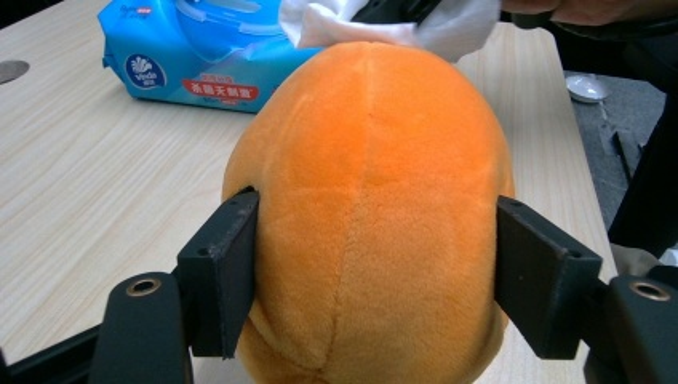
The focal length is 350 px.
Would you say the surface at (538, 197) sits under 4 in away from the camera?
no
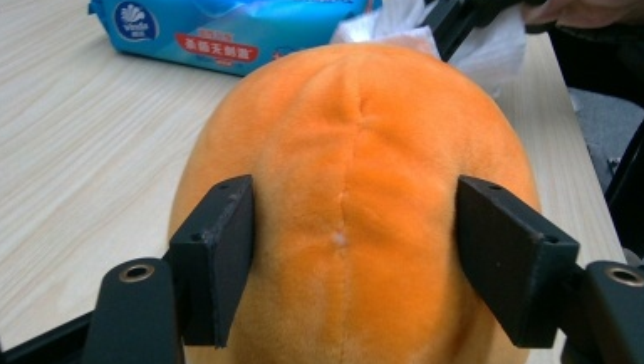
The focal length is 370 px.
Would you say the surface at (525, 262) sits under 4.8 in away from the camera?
yes
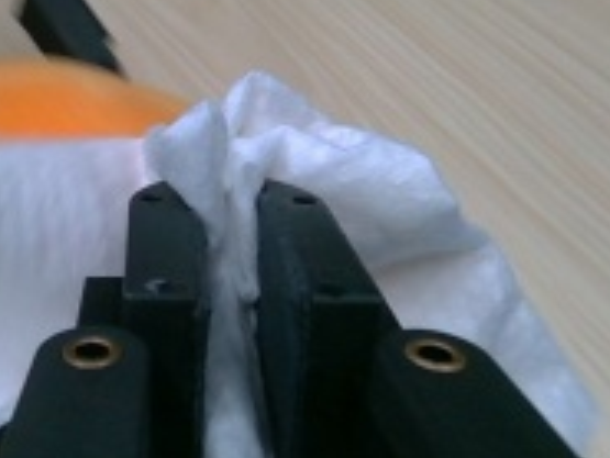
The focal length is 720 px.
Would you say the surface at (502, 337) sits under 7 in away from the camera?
yes
